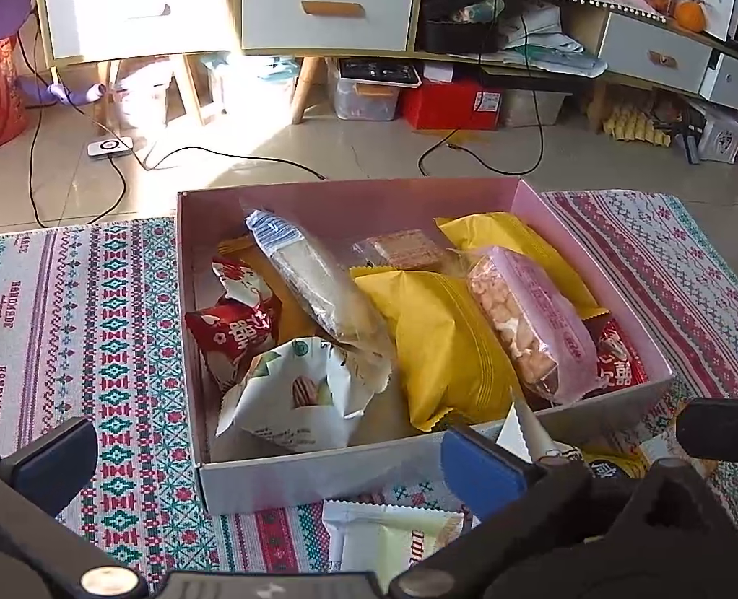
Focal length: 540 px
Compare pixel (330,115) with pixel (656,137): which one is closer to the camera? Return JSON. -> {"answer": "pixel (330,115)"}
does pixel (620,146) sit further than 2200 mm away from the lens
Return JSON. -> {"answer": false}
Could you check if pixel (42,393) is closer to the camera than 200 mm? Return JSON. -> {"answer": false}
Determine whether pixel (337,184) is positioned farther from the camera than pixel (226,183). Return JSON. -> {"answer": false}
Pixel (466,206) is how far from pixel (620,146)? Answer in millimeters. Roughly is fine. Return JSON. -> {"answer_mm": 1296}
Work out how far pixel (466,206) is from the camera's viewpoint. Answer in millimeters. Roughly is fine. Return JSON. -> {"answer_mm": 388}
